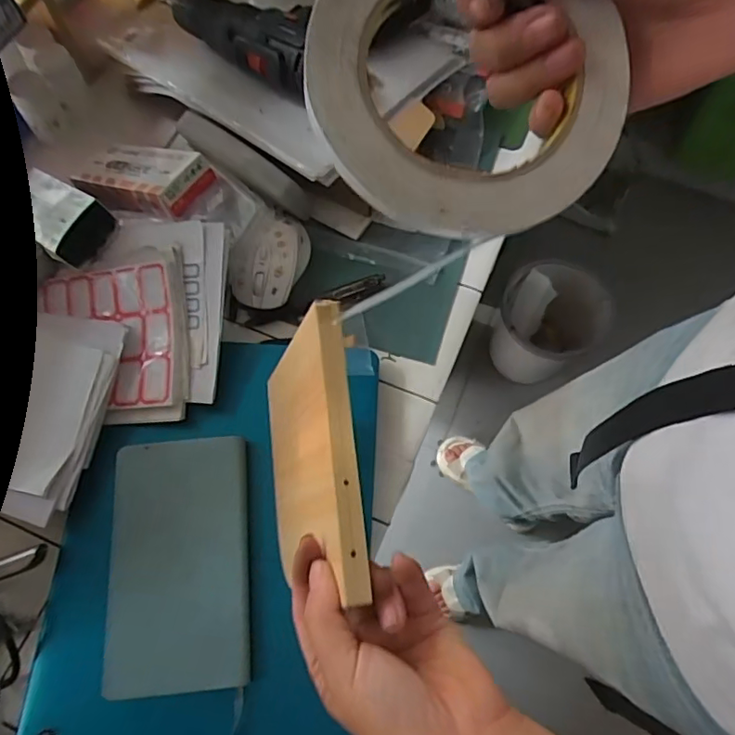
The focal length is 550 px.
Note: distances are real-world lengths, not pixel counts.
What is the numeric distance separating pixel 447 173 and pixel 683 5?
105 mm

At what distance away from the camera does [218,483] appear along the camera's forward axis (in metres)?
0.42

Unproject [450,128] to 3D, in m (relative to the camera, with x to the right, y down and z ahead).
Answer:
(0.085, -0.244, 0.566)

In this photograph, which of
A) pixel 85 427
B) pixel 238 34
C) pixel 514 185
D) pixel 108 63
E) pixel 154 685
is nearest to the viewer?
pixel 514 185

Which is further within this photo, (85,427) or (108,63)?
(108,63)

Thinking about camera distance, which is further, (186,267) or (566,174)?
(186,267)

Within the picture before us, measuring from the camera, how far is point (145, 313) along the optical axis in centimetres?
45.2

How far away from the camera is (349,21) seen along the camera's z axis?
0.627 ft

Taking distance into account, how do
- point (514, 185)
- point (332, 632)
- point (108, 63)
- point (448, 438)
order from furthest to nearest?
1. point (448, 438)
2. point (108, 63)
3. point (332, 632)
4. point (514, 185)

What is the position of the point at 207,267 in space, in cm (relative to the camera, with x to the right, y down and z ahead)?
(-13.2, -8.2, 45.7)

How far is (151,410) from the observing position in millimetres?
441

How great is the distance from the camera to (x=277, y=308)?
0.50 m

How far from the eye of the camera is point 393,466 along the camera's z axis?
0.47 m

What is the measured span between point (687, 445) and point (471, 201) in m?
0.20

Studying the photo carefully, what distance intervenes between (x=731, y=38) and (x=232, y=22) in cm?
42.5

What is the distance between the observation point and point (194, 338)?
1.490ft

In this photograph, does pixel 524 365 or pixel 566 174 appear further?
pixel 524 365

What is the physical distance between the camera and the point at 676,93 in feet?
0.73

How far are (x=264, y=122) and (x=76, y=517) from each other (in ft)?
1.21

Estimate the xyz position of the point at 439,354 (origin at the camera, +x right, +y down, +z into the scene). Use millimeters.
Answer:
(64, -11, 491)

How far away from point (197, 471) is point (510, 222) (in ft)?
1.02

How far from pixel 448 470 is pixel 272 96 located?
0.84 meters

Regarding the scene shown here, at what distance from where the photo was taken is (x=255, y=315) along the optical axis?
50.8 centimetres
